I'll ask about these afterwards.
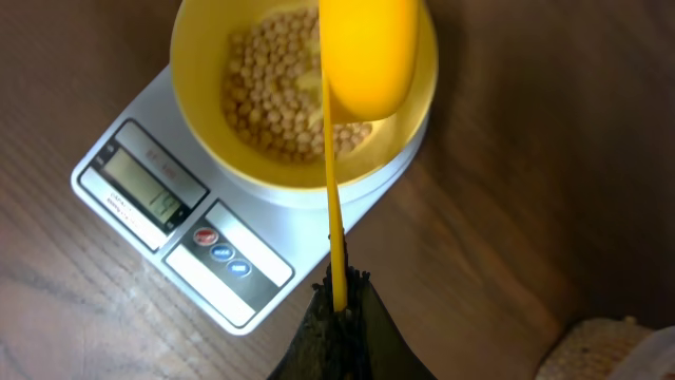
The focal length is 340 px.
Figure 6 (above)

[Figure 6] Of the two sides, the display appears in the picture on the left.
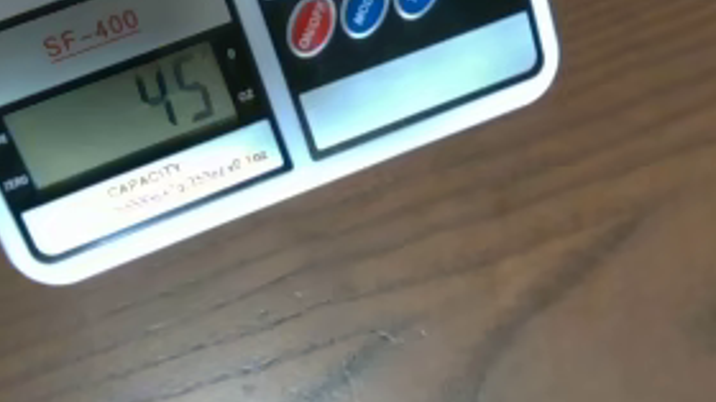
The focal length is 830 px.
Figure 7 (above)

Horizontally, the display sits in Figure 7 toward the left.
